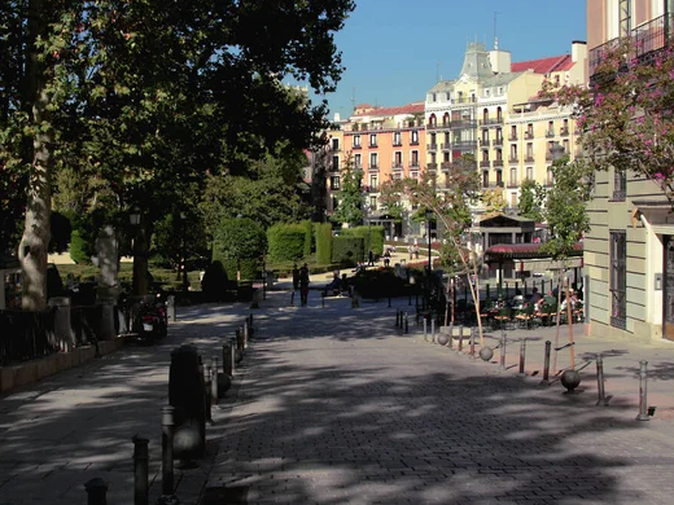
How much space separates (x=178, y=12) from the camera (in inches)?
889

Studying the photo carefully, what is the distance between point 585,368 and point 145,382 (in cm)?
896

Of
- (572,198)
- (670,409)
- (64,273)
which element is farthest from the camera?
(64,273)

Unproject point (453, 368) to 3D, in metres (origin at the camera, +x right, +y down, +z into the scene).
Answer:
(2.51, 2.51, 19.54)

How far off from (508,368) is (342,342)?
851cm

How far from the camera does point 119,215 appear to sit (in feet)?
104

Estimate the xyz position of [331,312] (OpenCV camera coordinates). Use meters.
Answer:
(-0.26, 2.72, 40.66)

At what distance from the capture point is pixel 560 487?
8.60 meters

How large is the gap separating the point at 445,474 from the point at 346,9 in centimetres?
2005

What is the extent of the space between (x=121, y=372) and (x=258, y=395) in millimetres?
4300

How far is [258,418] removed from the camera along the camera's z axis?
12.7m

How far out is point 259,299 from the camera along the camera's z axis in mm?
47736

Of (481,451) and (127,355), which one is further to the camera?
(127,355)

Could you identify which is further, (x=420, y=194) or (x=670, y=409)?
(x=420, y=194)

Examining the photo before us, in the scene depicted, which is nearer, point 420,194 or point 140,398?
point 140,398

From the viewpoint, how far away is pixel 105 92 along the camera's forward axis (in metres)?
18.6

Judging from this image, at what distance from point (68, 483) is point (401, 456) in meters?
3.54

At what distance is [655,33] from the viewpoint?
22754 mm

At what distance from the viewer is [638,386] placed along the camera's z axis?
16003 mm

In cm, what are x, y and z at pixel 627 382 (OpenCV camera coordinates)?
(535, 239, 1665)

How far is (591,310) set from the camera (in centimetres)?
2812

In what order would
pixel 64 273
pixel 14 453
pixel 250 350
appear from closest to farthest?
pixel 14 453 < pixel 250 350 < pixel 64 273

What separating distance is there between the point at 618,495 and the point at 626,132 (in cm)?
665
